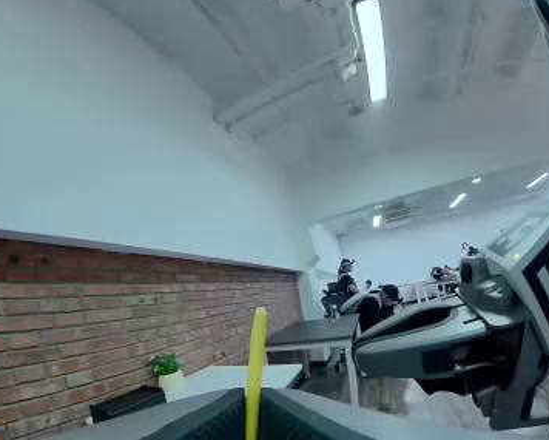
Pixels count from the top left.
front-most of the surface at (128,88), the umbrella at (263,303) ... Not visible
